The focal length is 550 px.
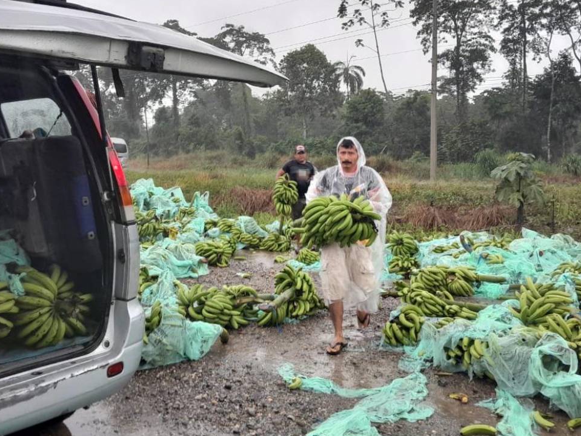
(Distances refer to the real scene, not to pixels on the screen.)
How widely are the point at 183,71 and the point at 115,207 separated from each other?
2.75 feet

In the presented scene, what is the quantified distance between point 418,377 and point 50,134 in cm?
305

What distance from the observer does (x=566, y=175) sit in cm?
1823

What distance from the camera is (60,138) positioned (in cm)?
288

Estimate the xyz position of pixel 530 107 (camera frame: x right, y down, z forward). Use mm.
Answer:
(10969, -5074, 25588)

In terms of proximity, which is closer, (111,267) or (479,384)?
(111,267)

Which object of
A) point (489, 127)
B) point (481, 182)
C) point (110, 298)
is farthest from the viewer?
point (489, 127)

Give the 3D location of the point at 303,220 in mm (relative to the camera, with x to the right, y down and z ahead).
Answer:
(115, 21, 4821)

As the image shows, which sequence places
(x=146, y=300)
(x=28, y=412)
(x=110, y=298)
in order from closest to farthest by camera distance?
(x=28, y=412), (x=110, y=298), (x=146, y=300)

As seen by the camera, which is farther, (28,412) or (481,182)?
(481,182)

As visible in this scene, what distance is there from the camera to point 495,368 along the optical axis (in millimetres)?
3996

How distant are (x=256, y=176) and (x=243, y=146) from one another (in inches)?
502

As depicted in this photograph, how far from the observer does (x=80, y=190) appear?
115 inches

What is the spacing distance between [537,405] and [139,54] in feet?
11.1

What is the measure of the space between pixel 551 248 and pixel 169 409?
17.1 ft

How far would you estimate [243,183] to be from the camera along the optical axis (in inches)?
726

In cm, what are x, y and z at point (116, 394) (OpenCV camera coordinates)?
(-127, 128, 399)

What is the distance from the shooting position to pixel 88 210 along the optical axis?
293 centimetres

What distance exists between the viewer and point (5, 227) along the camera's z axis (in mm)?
2747

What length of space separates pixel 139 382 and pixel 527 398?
2800 millimetres

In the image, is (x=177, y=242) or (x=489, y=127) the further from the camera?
(x=489, y=127)

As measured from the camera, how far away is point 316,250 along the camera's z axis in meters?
8.37

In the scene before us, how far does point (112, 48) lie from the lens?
2.36m
